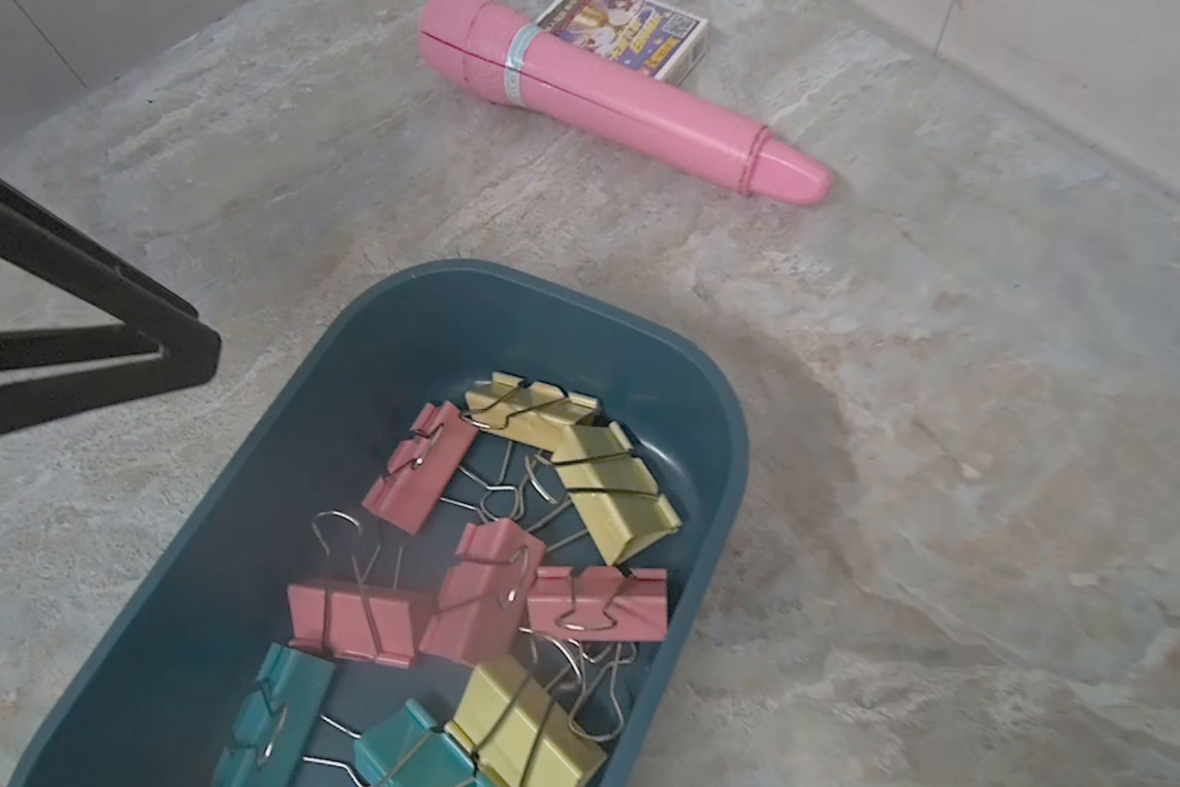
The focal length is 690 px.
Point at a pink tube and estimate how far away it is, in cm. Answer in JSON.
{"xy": [484, 48], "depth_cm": 36.6}
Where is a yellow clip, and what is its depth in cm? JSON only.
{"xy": [505, 701], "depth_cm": 23.8}
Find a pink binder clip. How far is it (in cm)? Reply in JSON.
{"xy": [594, 602], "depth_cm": 25.3}
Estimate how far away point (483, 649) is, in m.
0.255
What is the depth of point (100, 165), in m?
0.412
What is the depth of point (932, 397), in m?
0.301
